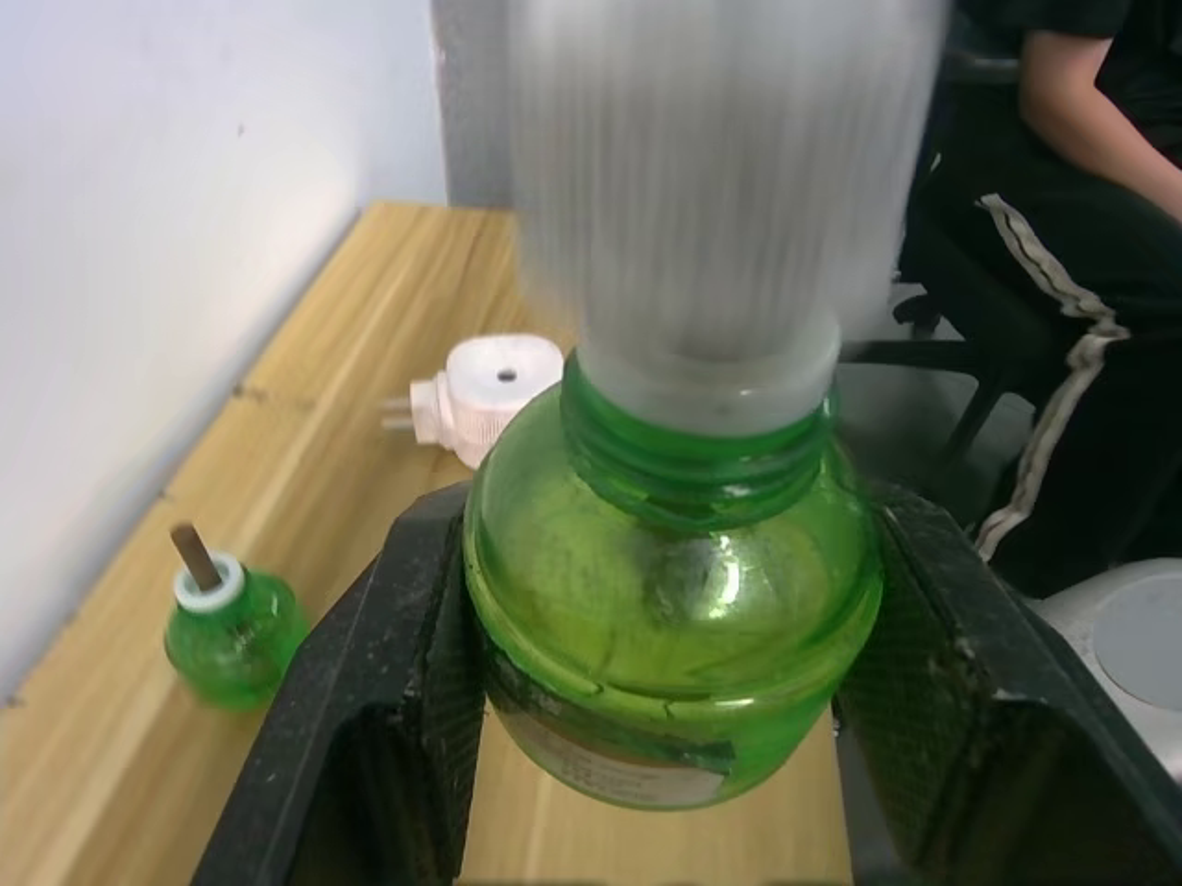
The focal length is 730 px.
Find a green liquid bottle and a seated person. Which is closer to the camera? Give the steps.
Green liquid bottle: pixel (665, 610), depth ≈ 6.3 cm
Seated person: pixel (1090, 111), depth ≈ 82.8 cm
Compare the depths: 6.3 < 82.8
Closer: green liquid bottle
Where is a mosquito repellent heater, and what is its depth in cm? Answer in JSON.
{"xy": [490, 384], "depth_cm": 33.0}
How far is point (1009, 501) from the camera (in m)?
0.908
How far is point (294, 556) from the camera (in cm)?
30.4
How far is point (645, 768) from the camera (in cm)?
6.9
